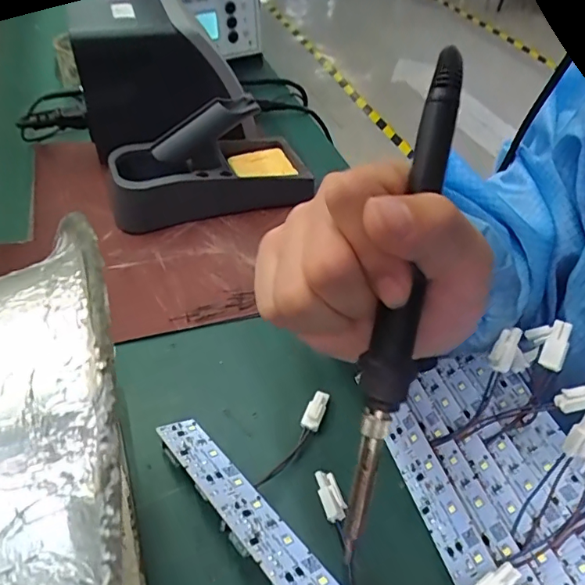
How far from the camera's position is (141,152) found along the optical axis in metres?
0.431

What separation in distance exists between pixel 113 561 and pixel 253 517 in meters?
0.154

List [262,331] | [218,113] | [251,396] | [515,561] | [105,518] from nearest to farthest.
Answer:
[105,518] → [515,561] → [251,396] → [262,331] → [218,113]

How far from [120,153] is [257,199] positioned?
11.9cm

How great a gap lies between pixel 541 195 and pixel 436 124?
0.690ft

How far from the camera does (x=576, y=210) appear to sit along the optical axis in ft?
1.113

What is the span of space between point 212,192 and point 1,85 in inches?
6.72

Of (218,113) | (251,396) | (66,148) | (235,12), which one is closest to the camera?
(251,396)

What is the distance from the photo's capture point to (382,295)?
0.184 meters

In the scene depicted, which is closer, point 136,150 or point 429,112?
point 429,112

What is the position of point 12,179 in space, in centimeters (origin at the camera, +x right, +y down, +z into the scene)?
(-33.1, -13.4, 60.0)

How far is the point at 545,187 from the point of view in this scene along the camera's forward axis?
359 mm

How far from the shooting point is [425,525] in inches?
10.22

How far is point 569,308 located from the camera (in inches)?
13.16

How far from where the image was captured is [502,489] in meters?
0.259

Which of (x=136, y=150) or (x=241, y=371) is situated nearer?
(x=241, y=371)

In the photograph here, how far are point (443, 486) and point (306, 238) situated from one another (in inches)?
6.01

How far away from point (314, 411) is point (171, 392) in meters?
0.089

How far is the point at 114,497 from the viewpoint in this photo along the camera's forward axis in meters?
0.096

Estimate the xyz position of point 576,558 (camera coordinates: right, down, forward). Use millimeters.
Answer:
(134, 126, 240)

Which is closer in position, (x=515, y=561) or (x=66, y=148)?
(x=515, y=561)

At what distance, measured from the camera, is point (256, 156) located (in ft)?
1.549

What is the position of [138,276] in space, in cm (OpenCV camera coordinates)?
(-11.6, -1.2, 38.4)
